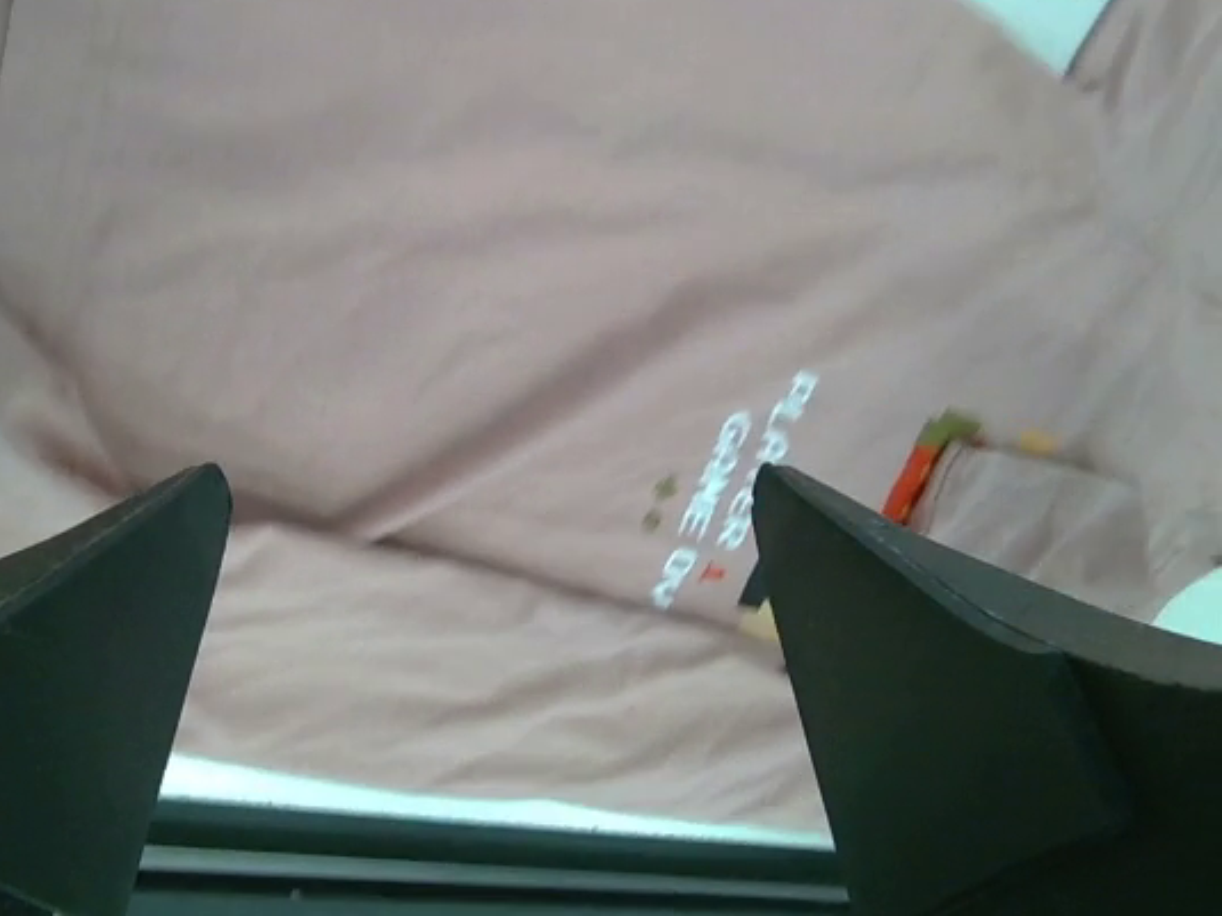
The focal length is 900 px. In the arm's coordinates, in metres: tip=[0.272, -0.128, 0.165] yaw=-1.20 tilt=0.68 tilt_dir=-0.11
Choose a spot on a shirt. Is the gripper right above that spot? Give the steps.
Shirt: at (446, 209)
Spot straight below the gripper: (322, 303)
Offset right in the image ~ 0.042 m
Offset up in the image ~ 0.029 m
Image right, in the arm's axes = (cos(yaw), sin(yaw)) = (cos(-1.20), sin(-1.20)) = (0.362, -0.932)
Image up, in the arm's axes = (-sin(yaw), cos(yaw)) = (0.932, 0.362)
Move = offset right * image right + offset up * image up = 0.042 * (0.362, -0.932) + 0.029 * (0.932, 0.362) = (0.042, -0.029) m
Goal = tip + move = (0.272, -0.128) + (0.042, -0.029) = (0.314, -0.157) m
Distance to move = sqrt(0.042**2 + (-0.029)**2) = 0.051 m
Lined up (within 0.02 m)? 0.051 >= 0.02, so no
